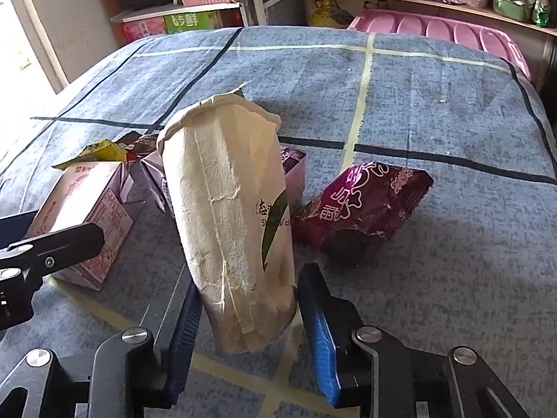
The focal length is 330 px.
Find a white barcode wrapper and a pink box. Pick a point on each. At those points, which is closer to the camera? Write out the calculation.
White barcode wrapper: pixel (219, 148), depth ≈ 9.8 cm
Pink box: pixel (86, 193), depth ≈ 17.6 cm
Depths: 9.8 < 17.6
Closer to the camera: white barcode wrapper
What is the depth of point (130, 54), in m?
0.44
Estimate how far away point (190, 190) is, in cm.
10.2
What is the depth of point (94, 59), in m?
1.24
